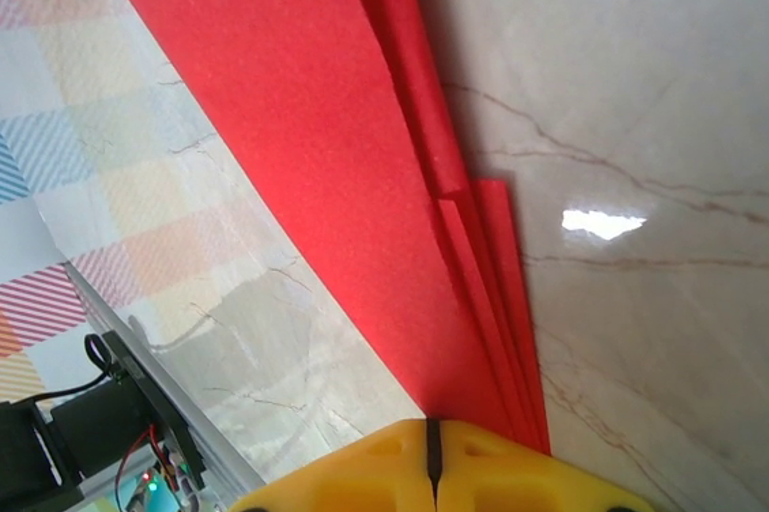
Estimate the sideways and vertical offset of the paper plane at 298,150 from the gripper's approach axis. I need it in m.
left 0.02, then up 0.05
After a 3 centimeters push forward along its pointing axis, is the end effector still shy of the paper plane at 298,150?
no
